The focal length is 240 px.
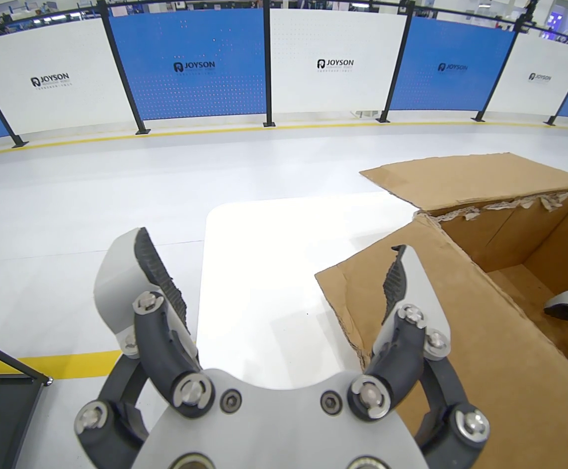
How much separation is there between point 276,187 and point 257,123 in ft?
4.450

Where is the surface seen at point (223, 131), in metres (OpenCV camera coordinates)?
(-0.669, -1.142, 2.603)

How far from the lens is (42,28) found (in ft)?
5.929

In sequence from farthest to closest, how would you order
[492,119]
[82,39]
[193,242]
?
1. [492,119]
2. [82,39]
3. [193,242]

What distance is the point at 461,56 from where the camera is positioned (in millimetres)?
2658

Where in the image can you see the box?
[491, 346]

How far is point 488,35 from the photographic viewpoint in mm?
2536

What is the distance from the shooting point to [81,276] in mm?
1204

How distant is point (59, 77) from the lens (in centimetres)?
208.1

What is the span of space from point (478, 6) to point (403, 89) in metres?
4.411

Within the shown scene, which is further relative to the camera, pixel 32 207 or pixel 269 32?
pixel 269 32

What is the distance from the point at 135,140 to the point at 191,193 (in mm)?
1277

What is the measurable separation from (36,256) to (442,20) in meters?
4.197

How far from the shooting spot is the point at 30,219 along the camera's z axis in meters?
1.500

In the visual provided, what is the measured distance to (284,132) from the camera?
260.5cm

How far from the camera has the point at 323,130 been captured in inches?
105.40

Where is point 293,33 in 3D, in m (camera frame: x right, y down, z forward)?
(0.094, -1.971, 2.272)

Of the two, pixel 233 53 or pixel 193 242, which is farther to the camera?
pixel 233 53
